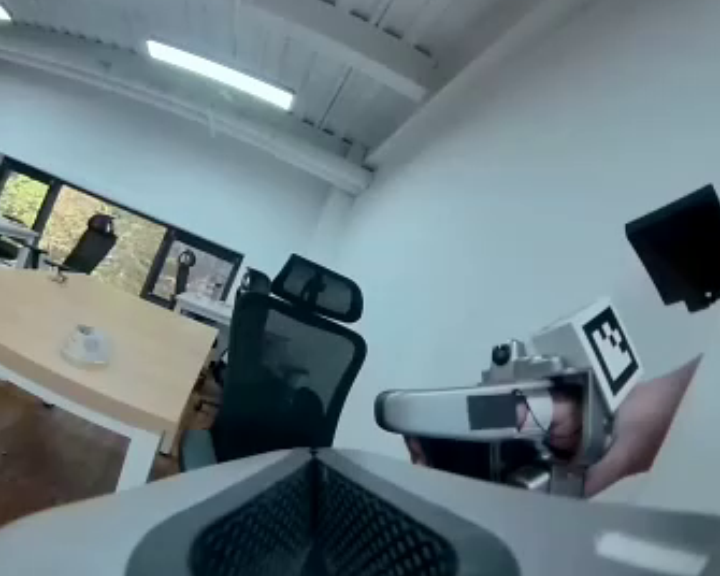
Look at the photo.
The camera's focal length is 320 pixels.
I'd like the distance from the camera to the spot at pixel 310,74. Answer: 2.479 m
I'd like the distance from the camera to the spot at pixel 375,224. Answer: 2.429 m
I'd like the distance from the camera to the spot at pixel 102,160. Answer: 2.730 m
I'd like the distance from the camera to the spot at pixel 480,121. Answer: 1.525 m
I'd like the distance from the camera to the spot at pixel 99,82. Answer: 2.267 m
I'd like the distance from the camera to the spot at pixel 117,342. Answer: 0.691 m
